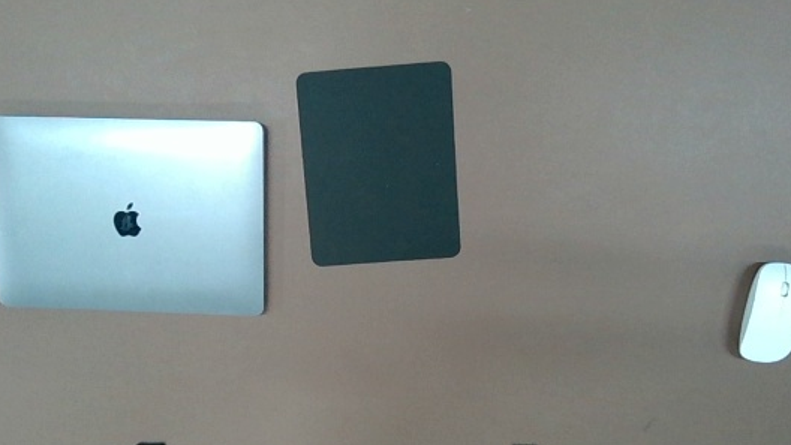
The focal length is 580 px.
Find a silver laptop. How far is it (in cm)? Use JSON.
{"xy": [125, 215], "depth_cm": 63.4}
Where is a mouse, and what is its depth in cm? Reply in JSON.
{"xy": [775, 315], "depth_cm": 62.3}
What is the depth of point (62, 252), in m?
0.643
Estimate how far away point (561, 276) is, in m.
0.643
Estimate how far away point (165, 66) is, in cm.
61.6
